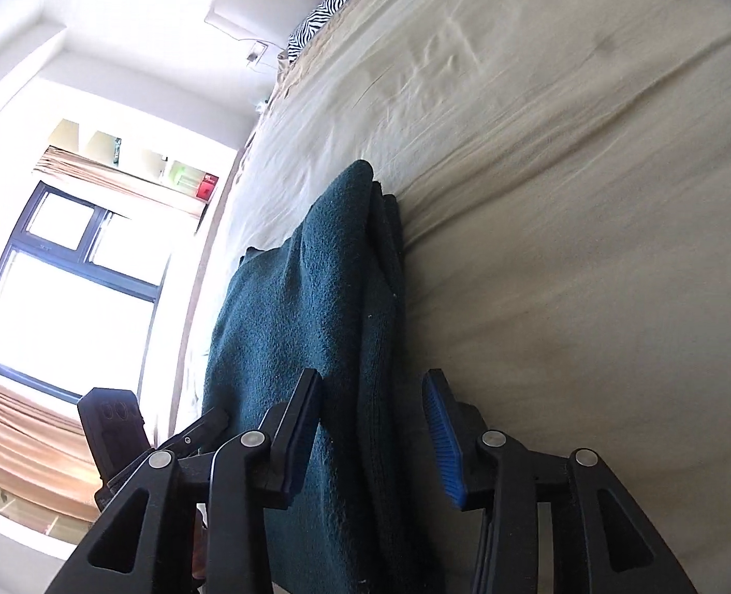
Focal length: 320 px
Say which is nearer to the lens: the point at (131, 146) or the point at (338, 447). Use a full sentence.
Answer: Looking at the point at (131, 146) and the point at (338, 447), what sits nearer the lens is the point at (338, 447).
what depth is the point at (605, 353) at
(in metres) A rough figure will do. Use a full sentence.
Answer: The z-distance from the camera to the point at (605, 353) is 0.09 m.
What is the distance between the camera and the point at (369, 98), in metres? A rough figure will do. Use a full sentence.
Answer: The point at (369, 98) has a depth from the camera of 0.32 m.
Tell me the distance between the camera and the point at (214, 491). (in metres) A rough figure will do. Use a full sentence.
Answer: From where the picture was taken, the point at (214, 491) is about 0.06 m away.
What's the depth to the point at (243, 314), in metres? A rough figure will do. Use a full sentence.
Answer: The camera is separated from the point at (243, 314) by 0.26 m.
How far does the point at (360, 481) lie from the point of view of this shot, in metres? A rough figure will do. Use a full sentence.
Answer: Along the camera's viewing axis, the point at (360, 481) is 0.12 m out.
